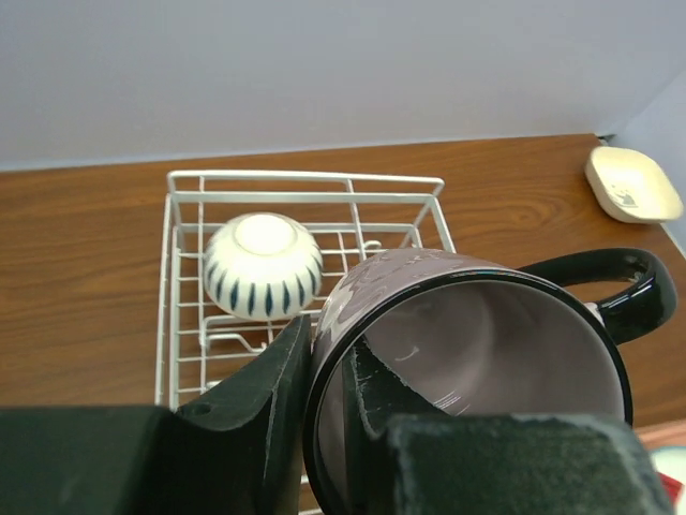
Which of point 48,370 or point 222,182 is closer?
point 48,370

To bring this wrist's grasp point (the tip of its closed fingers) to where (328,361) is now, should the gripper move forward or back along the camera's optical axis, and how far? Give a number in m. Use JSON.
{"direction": "back", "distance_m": 0.044}

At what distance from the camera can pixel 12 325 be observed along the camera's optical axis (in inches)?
15.16

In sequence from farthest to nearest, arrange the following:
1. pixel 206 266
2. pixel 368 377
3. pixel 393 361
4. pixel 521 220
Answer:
1. pixel 521 220
2. pixel 206 266
3. pixel 393 361
4. pixel 368 377

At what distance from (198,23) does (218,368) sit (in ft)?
1.08

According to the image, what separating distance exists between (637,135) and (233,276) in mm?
779

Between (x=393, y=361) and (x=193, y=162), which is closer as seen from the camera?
(x=393, y=361)

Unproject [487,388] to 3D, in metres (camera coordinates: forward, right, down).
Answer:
(0.158, 0.052, 0.049)

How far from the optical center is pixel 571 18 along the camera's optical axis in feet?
1.69

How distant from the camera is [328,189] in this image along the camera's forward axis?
0.55 metres

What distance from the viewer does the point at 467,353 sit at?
16.4cm

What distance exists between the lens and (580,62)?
0.59 metres

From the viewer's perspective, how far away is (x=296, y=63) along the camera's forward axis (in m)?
0.46

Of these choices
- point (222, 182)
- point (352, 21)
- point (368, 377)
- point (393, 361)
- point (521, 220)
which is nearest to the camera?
point (368, 377)

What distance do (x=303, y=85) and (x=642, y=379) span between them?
548 millimetres

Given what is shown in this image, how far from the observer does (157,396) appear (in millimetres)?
368

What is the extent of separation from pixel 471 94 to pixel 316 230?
0.31 m

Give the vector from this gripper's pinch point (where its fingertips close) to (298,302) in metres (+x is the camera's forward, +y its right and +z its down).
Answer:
(0.220, -0.037, 0.012)

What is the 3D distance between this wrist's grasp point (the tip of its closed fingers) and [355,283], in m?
0.02

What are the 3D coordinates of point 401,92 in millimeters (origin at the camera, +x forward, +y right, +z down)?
(541, 67, -218)

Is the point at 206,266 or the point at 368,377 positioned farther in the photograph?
the point at 206,266

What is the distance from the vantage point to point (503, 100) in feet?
2.01

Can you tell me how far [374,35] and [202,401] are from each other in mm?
470

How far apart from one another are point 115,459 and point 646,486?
39 millimetres

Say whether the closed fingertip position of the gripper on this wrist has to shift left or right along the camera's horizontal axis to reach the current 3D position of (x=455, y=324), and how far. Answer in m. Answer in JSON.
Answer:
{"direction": "right", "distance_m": 0.050}

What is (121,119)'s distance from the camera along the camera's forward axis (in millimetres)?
456

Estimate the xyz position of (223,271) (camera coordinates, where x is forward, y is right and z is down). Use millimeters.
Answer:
(351, -106, 9)
